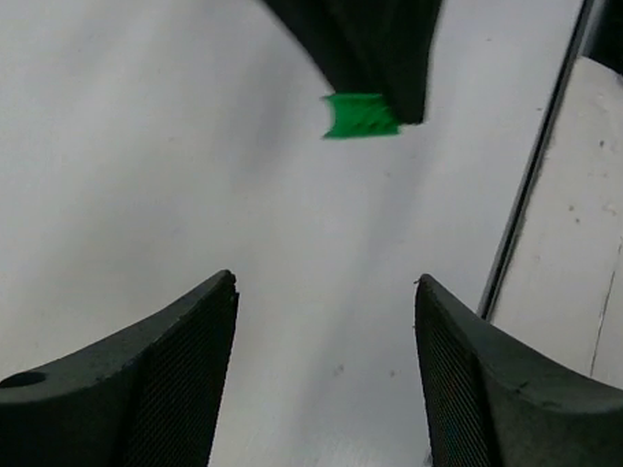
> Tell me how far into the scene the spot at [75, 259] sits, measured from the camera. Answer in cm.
39.4 cm
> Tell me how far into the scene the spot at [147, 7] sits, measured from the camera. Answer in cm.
45.9 cm
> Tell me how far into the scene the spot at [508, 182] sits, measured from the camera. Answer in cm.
45.6 cm
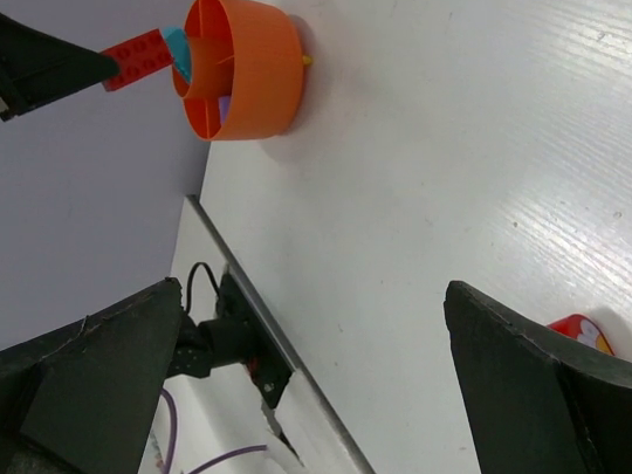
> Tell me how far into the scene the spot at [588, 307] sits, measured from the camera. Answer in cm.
26.8 cm
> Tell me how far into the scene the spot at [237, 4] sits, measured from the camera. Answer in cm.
44.0 cm
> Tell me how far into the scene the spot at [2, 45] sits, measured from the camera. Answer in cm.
33.4 cm
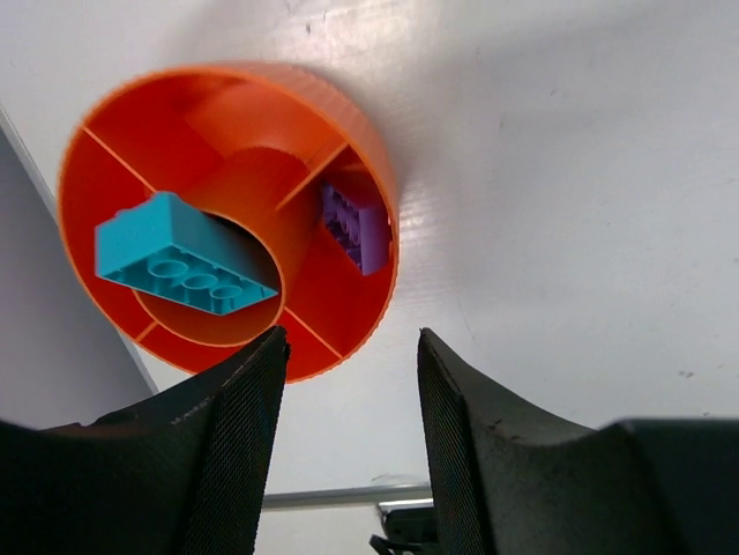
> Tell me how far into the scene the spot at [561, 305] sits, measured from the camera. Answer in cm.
29.0 cm
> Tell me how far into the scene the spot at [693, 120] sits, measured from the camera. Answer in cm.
23.4 cm
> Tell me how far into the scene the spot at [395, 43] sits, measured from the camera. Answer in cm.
23.5 cm
